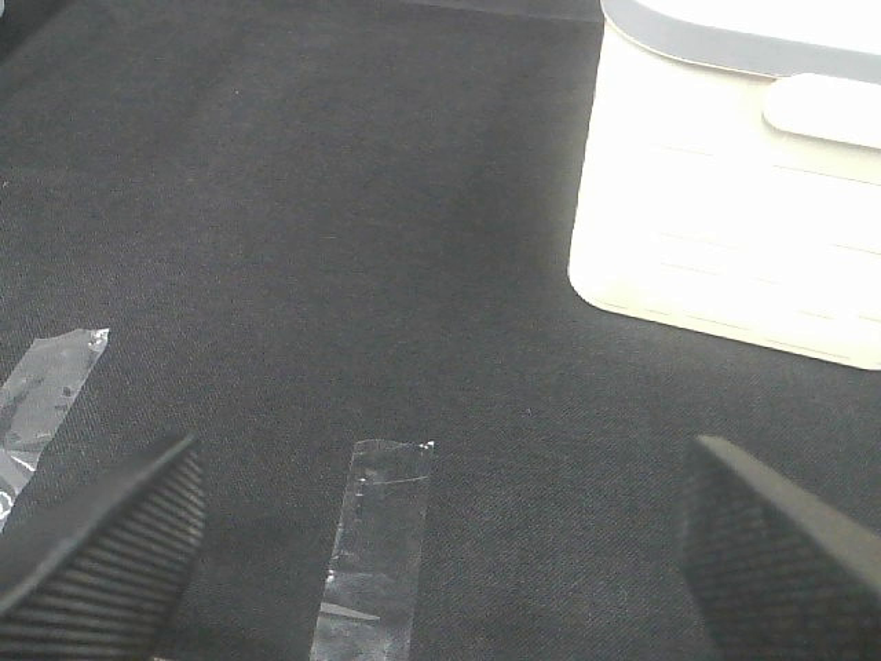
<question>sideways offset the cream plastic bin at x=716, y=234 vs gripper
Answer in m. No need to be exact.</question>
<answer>right by 0.14 metres</answer>
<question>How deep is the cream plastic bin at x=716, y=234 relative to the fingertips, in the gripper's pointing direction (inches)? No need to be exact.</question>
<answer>approx. 8 inches</answer>
